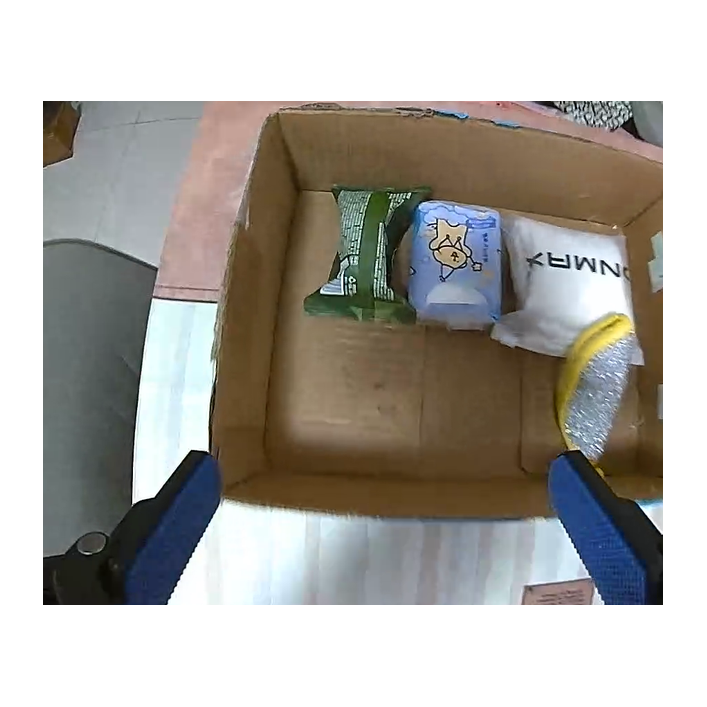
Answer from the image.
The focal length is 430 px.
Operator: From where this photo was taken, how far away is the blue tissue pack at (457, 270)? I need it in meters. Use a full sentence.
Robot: As far as I can tell, the blue tissue pack at (457, 270) is 0.309 meters from the camera.
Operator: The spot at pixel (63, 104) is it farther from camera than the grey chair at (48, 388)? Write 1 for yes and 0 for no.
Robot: 1
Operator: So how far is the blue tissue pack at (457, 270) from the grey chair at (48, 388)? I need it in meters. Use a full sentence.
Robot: Taking depth into account, the blue tissue pack at (457, 270) and the grey chair at (48, 388) are 0.342 meters apart.
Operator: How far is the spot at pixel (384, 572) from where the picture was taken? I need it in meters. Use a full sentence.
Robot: Seen from the camera, the spot at pixel (384, 572) lies at a depth of 0.310 meters.
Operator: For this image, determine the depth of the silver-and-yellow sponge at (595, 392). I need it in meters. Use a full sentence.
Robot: The silver-and-yellow sponge at (595, 392) lies at roughly 0.263 meters from the camera.
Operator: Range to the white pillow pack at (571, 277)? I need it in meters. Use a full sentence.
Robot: Relative to the camera, the white pillow pack at (571, 277) sits at a depth of 0.277 meters.
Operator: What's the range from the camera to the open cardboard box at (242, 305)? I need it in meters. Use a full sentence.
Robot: The open cardboard box at (242, 305) lies at roughly 0.257 meters from the camera.
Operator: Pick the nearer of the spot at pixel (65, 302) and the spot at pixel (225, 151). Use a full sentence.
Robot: Between the spot at pixel (65, 302) and the spot at pixel (225, 151), the lens is nearest to the spot at pixel (65, 302).
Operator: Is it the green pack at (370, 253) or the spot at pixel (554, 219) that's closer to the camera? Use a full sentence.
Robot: In the depth comparison of the green pack at (370, 253) and the spot at pixel (554, 219), the closer one is the green pack at (370, 253).
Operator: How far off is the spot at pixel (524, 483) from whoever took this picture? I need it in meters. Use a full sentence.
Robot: In this image, the depth of the spot at pixel (524, 483) is roughly 0.294 meters.
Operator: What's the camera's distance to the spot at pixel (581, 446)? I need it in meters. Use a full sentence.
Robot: The distance from the camera to the spot at pixel (581, 446) comes out to 0.279 meters.
